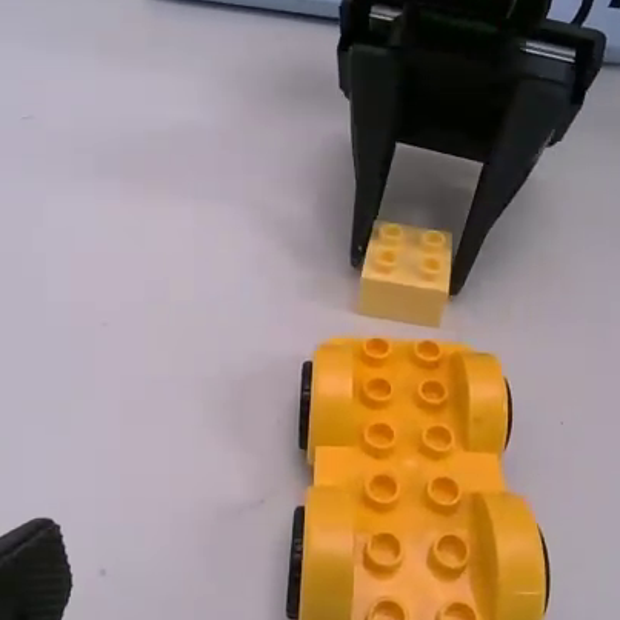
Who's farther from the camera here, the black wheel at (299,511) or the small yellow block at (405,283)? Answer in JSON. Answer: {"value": "small yellow block"}
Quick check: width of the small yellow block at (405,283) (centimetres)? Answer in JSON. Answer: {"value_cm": 3.1}
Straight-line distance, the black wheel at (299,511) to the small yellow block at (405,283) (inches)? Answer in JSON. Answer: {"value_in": 3.8}
